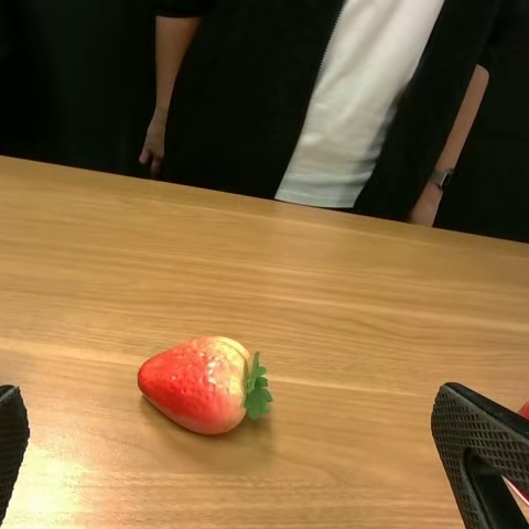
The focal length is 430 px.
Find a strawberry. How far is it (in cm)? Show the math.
Pixel: (202, 384)
Edges: (155, 407), (261, 363)
Apparent span = √((261 − 155)² + (407 − 363)²) = 115 px
Real span ≈ 7.0 cm
Distance from the camera = focal length × real span ÷ apparent span = 430 × 7.0 ÷ 115 = 26.2 cm
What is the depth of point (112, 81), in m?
0.605
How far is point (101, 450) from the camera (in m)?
0.246
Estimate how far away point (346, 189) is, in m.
0.666
